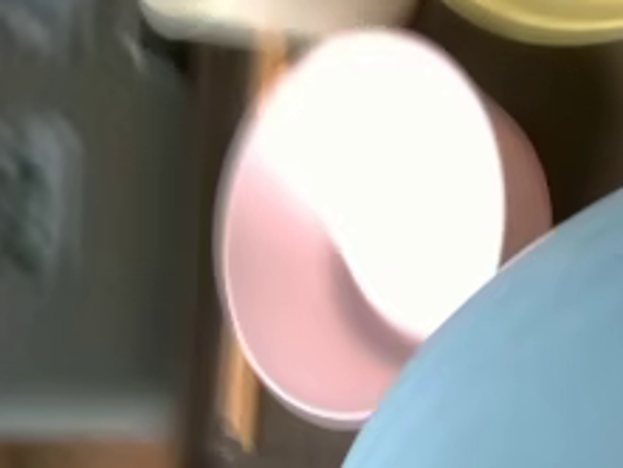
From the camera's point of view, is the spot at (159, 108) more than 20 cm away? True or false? True.
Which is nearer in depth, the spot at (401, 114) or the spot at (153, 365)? The spot at (401, 114).
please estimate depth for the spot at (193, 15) 29.7 cm.
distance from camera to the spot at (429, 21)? 32.4 cm.
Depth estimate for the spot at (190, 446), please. 39.4 cm.
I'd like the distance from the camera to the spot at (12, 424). 37.9 cm.
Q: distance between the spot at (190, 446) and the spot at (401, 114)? 17.7 cm.
